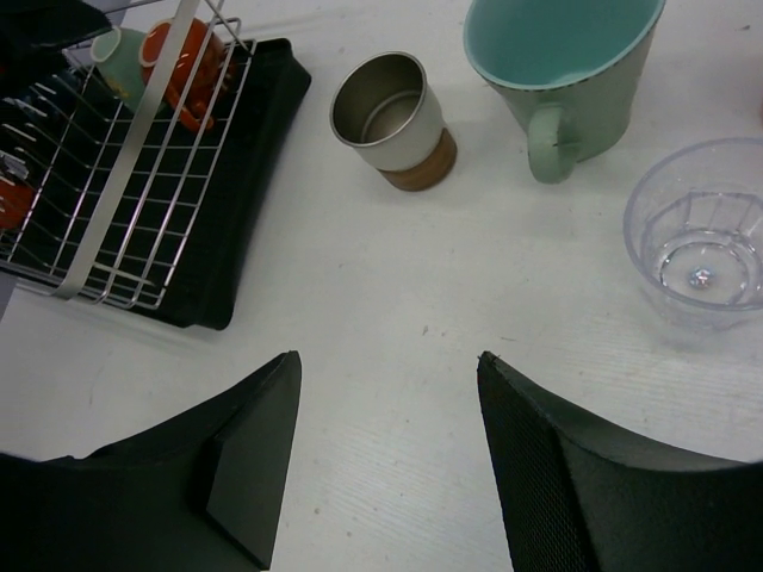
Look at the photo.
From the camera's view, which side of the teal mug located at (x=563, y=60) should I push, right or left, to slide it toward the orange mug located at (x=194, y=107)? Right
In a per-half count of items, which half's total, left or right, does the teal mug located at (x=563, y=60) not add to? Left
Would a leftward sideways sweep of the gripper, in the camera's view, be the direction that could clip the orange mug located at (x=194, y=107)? Yes
